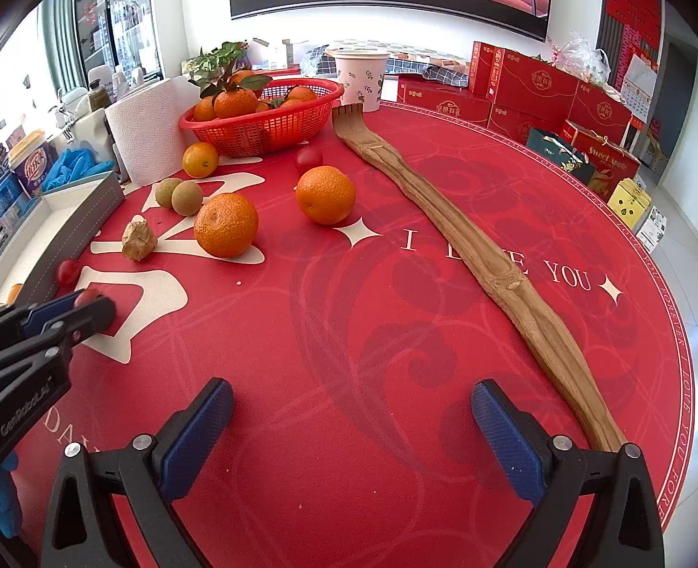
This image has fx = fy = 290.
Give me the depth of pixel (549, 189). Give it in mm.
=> The z-distance from the camera to pixel (549, 189) is 226 mm.
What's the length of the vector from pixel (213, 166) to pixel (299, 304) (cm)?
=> A straight line from pixel (213, 166) to pixel (299, 304) would be 16.8 cm long.
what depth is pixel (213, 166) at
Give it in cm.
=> Pixel (213, 166) sits 21.9 cm from the camera.
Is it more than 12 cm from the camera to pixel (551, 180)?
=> Yes
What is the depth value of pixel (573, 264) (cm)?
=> Pixel (573, 264) lies at roughly 16.1 cm from the camera.
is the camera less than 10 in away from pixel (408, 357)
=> Yes
